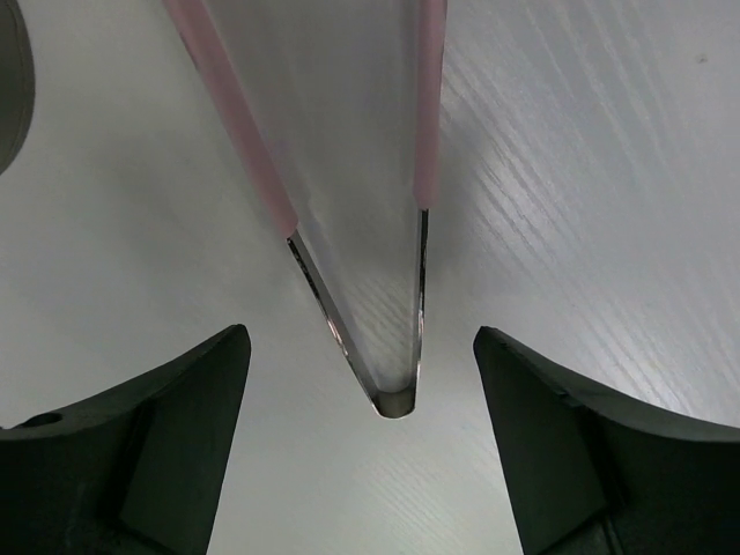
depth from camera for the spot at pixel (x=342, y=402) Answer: approximately 187 mm
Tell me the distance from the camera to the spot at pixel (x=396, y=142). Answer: approximately 142 mm
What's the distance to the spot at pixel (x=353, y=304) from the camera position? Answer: approximately 167 mm
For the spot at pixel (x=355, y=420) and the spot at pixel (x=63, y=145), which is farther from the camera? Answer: the spot at pixel (x=355, y=420)
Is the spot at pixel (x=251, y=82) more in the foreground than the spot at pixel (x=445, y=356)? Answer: yes
